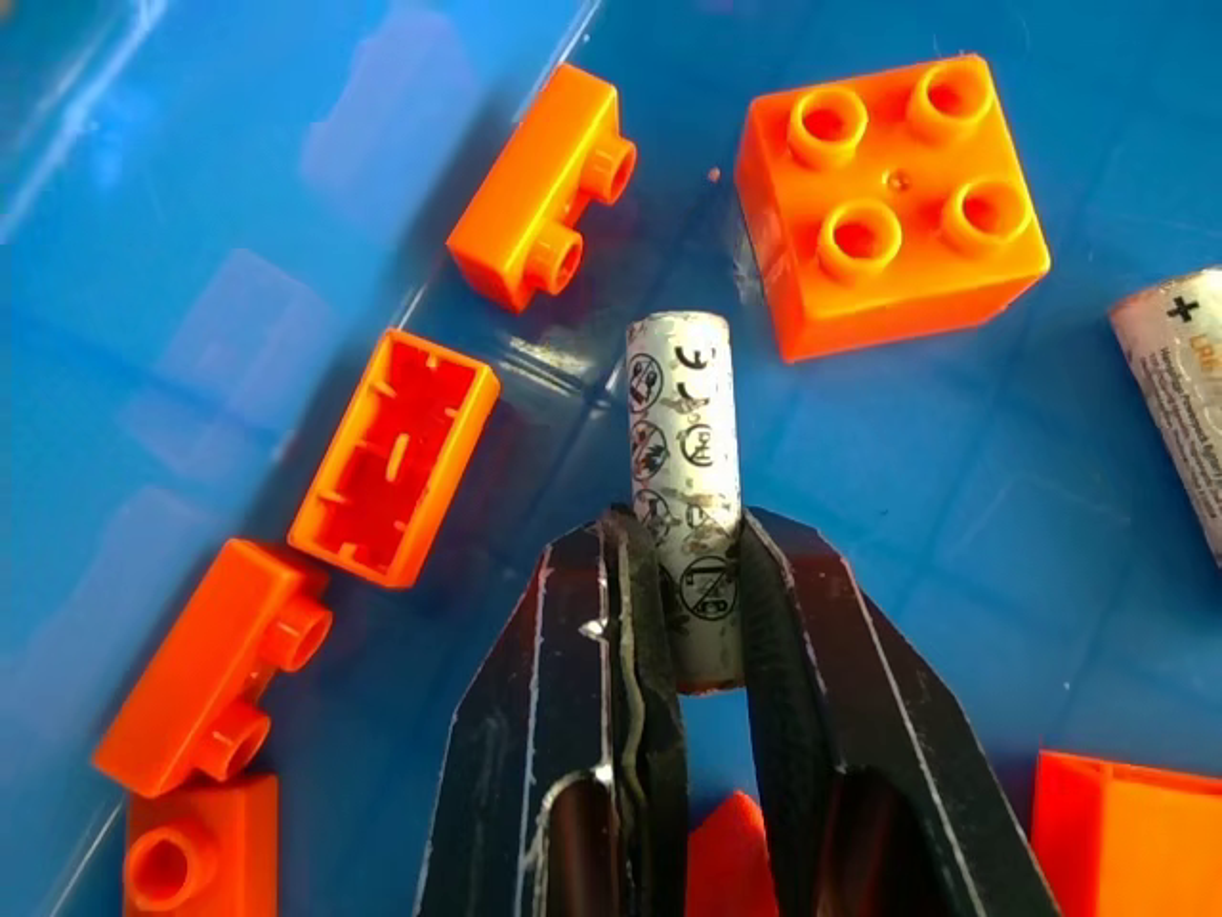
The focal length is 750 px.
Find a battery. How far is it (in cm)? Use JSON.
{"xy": [686, 461], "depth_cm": 9.4}
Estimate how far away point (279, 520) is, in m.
0.108
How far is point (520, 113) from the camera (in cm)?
12.2
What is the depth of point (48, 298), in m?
0.070
